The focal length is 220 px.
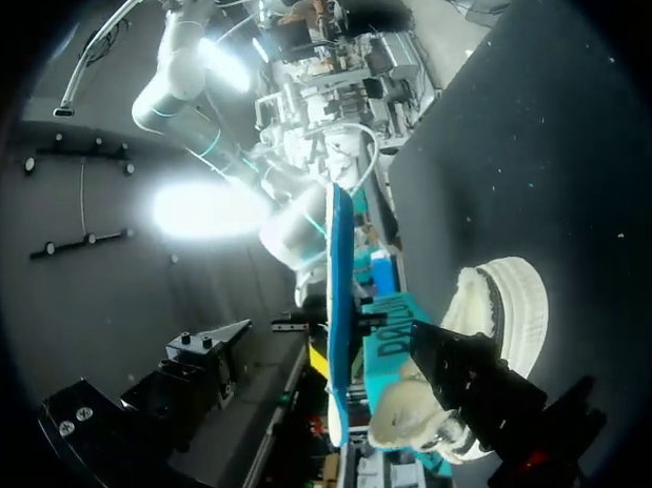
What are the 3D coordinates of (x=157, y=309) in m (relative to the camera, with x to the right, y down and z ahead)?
(-2.015, 0.770, 2.006)

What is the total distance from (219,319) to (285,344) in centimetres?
200.8

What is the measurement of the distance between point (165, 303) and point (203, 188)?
190.6cm

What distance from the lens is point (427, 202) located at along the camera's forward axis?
1.096 ft

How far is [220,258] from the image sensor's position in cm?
341.6

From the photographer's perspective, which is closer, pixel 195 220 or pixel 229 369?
pixel 229 369

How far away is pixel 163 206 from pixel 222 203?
1.07 m

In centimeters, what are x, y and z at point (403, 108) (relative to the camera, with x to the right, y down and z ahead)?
(80.3, -141.9, 191.1)

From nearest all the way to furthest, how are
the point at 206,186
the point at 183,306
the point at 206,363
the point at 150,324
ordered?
1. the point at 206,363
2. the point at 150,324
3. the point at 183,306
4. the point at 206,186

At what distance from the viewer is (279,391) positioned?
340.8cm

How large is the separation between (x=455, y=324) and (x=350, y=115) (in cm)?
378.8

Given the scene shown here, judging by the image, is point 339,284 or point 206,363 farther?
point 339,284

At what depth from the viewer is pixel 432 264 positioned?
0.37 meters

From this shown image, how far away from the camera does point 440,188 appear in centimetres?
26.1

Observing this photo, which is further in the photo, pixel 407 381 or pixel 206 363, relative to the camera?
pixel 407 381

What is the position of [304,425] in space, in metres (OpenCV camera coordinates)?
(-0.319, 2.595, 2.393)

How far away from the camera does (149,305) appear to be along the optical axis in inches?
74.74

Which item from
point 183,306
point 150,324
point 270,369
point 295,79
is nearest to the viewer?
point 295,79

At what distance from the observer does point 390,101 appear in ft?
6.01

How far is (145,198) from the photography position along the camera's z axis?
2.03m

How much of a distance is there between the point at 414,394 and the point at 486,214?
192 millimetres

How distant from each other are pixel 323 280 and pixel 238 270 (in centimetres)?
394.1

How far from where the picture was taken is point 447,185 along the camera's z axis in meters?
0.24
